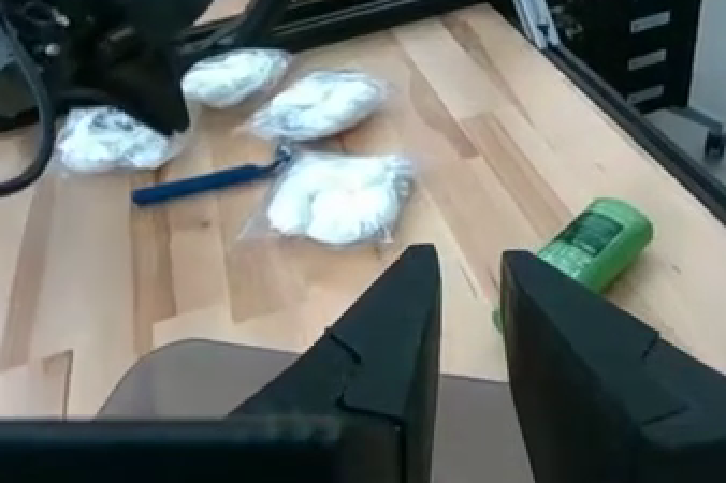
Question: Depth of the green bottle @ (598, 245) from the viewer? Roughly is fine. Write numbers in words.
Answer: Three hundred fifty-two millimetres

Question: Roughly how long would you say the white packet @ (329, 101) is? Roughly is fine. Write numbers in words.
Answer: Ninety-six millimetres

Question: If you measured straight from the green bottle @ (598, 245) to the white packet @ (329, 101) with a ruler, what would you get? Roughly is fine. Write numbers in words.
Answer: Two hundred thirty-three millimetres

